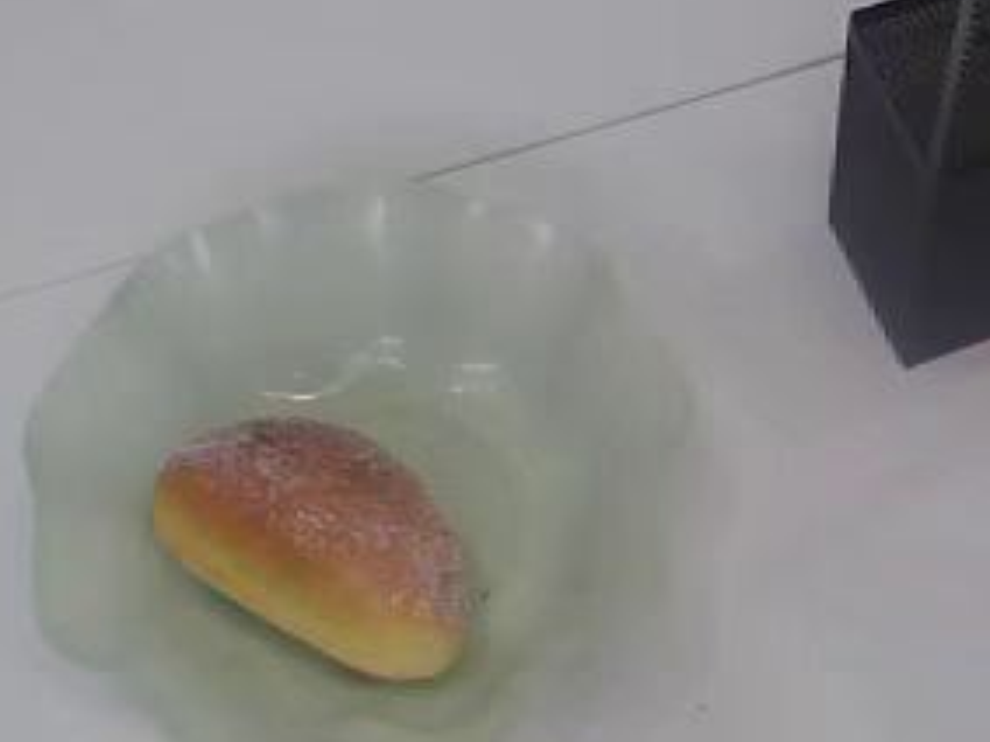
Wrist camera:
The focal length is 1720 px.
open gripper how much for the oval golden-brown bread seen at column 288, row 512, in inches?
Maybe 2.6 in.
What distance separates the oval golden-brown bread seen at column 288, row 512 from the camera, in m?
About 0.535 m from the camera.
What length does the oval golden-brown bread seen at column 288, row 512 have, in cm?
around 10.8 cm
